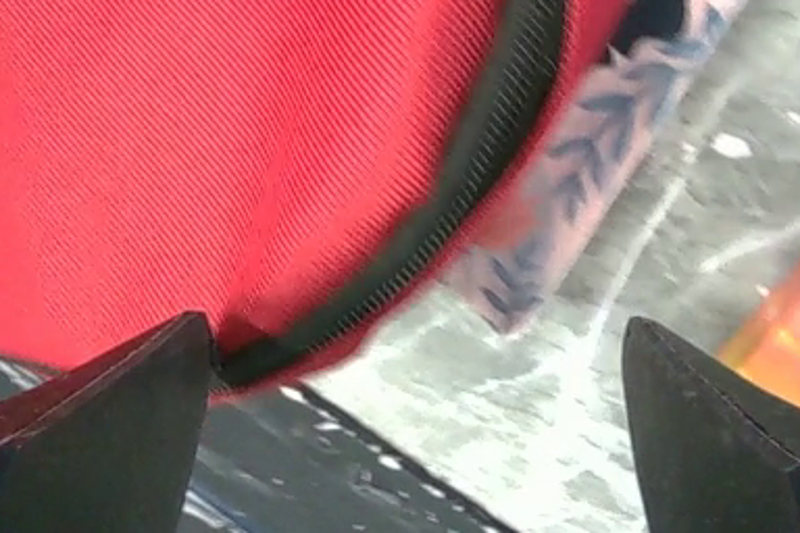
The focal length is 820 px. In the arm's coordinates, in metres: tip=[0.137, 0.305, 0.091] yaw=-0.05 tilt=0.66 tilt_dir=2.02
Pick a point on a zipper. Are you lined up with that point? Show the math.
Zipper: pixel (507, 100)
Where the gripper would land if lowered vertically: (496, 251)
Error right in the image ≈ 0.018 m
Error up in the image ≈ 0.043 m
Image right, in the arm's axes = (cos(yaw), sin(yaw)) = (cos(-0.05), sin(-0.05)) = (0.999, -0.050)
Image up, in the arm's axes = (-sin(yaw), cos(yaw)) = (0.050, 0.999)
Move = error right × image right + error up × image up = 0.018 × (0.999, -0.050) + 0.043 × (0.050, 0.999) = (0.020, 0.042) m
Target = tip + move = (0.137, 0.305) + (0.020, 0.042) = (0.157, 0.347) m
Distance to move = √(0.020² + 0.042²) = 0.047 m
Lined up (within 0.02 m)? 0.047 ≥ 0.02, so no
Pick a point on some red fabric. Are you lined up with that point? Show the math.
Red fabric: pixel (128, 19)
Where the gripper would land if lowered vertically: (496, 251)
Error right in the image ≈ -0.071 m
Error up in the image ≈ 0.054 m
Image right, in the arm's axes = (cos(yaw), sin(yaw)) = (cos(-0.05), sin(-0.05)) = (0.999, -0.050)
Image up, in the arm's axes = (-sin(yaw), cos(yaw)) = (0.050, 0.999)
Move = error right × image right + error up × image up = -0.071 × (0.999, -0.050) + 0.054 × (0.050, 0.999) = (-0.068, 0.057) m
Target = tip + move = (0.137, 0.305) + (-0.068, 0.057) = (0.069, 0.362) m
Distance to move = √((-0.068)² + 0.057²) = 0.089 m
Lined up (within 0.02 m)? 0.089 ≥ 0.02, so no
